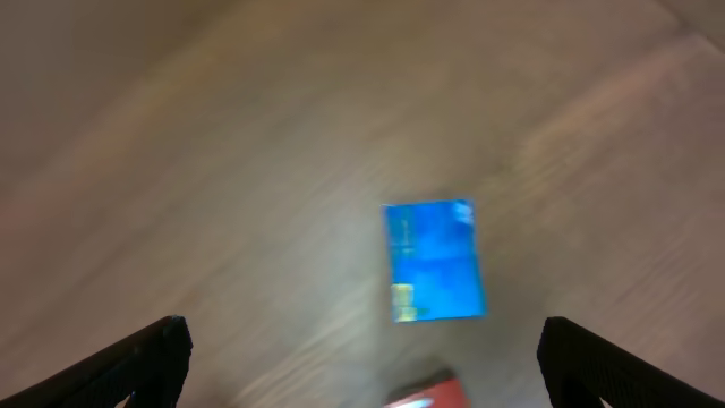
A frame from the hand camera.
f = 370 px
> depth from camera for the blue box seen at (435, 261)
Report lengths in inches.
Approximately 14 inches
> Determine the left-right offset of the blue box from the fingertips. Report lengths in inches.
3 inches right
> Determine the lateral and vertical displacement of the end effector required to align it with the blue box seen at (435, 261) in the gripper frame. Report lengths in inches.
3 inches right; 5 inches down
